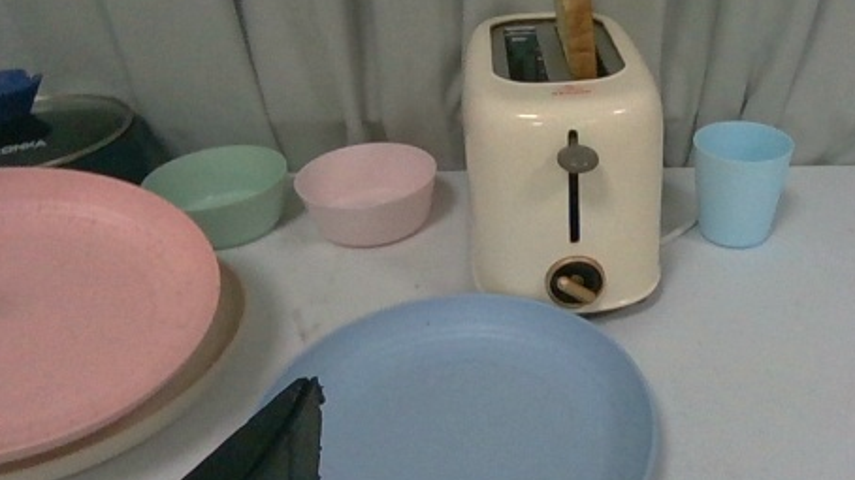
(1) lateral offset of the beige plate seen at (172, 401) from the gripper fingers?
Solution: 21.0 centimeters to the left
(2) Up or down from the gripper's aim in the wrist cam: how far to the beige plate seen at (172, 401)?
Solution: 22.7 centimeters down
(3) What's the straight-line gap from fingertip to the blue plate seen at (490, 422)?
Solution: Approximately 35.4 centimeters
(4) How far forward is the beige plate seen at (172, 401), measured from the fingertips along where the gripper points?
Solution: Approximately 22.9 centimeters
